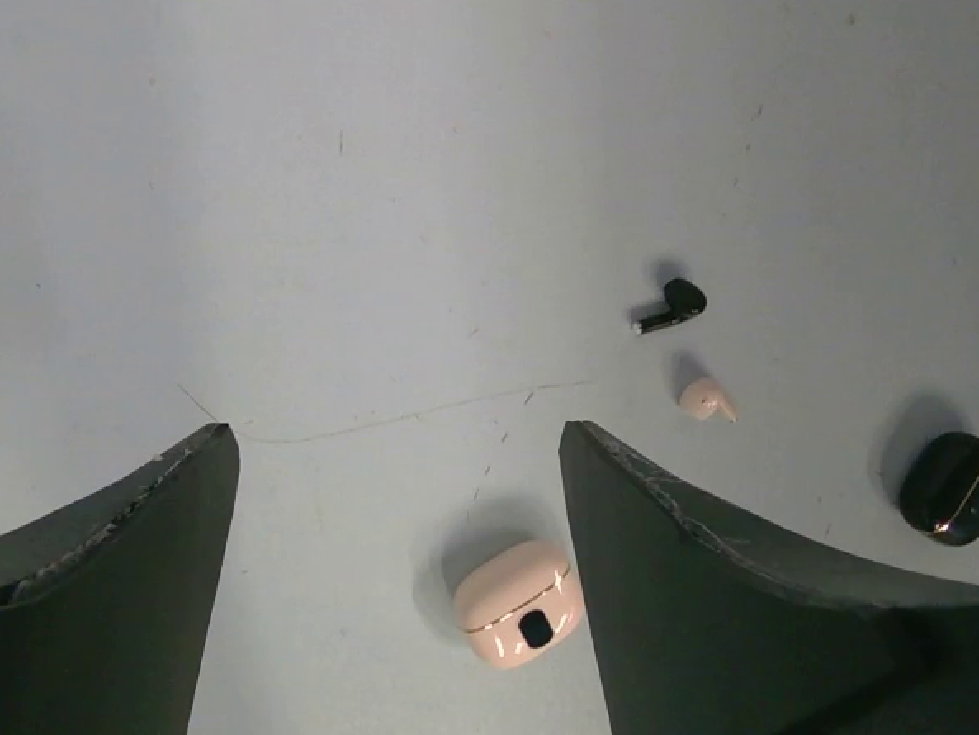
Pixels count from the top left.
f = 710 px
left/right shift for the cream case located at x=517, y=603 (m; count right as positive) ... +0.047
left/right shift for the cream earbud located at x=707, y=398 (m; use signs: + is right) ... +0.133
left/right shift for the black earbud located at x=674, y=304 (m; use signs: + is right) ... +0.115
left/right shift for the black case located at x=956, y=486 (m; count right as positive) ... +0.261
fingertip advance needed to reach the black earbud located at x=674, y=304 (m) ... 0.124
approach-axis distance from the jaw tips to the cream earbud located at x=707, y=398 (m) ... 0.098
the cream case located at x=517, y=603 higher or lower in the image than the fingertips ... lower
